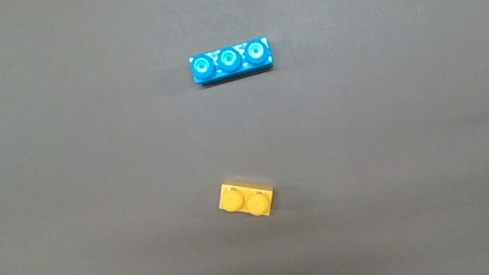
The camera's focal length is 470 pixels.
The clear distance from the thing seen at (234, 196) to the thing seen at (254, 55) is 0.119 metres.
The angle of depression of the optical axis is 85 deg.
